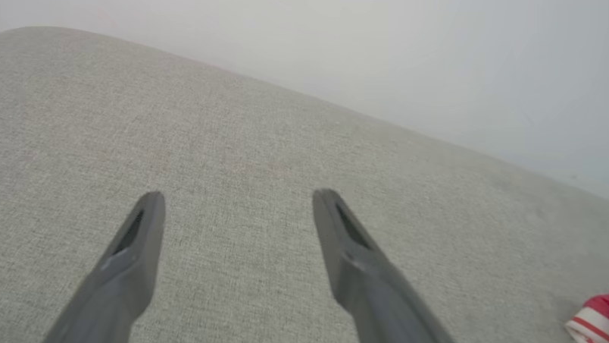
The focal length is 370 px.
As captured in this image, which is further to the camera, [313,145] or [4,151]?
[313,145]

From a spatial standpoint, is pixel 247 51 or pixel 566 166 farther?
pixel 566 166

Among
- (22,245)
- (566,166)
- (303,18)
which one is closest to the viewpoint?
(22,245)

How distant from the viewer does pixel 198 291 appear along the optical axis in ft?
0.642

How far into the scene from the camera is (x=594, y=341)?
0.881 feet

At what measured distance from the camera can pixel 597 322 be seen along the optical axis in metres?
0.269

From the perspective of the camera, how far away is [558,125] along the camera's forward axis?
0.701 m

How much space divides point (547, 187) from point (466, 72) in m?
0.239

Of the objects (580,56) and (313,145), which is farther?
(580,56)

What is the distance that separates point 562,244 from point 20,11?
76.0 centimetres

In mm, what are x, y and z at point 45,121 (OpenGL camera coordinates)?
(-192, 36, -250)

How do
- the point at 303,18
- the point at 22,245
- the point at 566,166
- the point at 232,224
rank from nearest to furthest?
the point at 22,245
the point at 232,224
the point at 303,18
the point at 566,166

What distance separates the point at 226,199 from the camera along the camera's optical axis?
250 mm

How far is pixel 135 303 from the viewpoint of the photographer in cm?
8.0

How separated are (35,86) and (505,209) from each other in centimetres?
43.0

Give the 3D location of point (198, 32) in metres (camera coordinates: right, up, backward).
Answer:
(-0.165, 0.218, -0.554)

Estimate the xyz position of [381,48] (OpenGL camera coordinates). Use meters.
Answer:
(0.117, 0.192, -0.594)

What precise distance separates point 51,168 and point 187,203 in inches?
3.57

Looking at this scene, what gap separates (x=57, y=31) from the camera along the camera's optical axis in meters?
0.387

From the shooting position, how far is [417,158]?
1.299ft

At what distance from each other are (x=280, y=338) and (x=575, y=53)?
0.660m

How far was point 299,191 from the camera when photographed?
28.3cm

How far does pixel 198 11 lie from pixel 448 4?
365 mm
